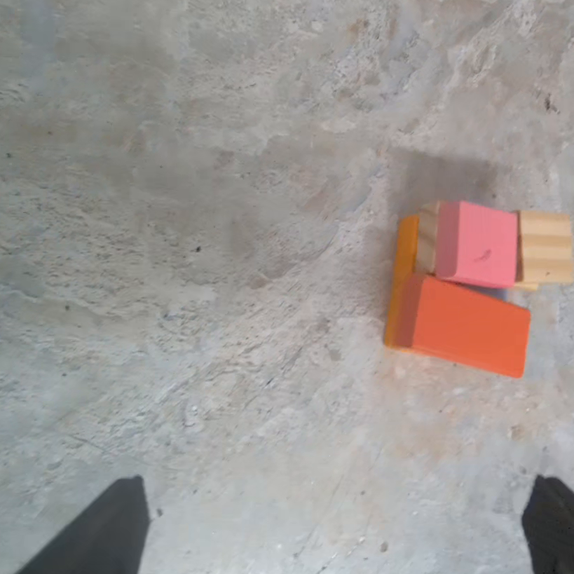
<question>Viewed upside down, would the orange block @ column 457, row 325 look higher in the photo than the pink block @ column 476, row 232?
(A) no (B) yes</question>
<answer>(B)</answer>
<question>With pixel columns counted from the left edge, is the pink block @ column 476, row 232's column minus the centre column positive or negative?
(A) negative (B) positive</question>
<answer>(B)</answer>
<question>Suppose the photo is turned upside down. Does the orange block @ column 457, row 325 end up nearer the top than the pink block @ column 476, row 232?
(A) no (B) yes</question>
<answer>(B)</answer>
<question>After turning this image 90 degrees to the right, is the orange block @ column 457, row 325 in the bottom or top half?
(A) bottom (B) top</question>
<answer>(A)</answer>
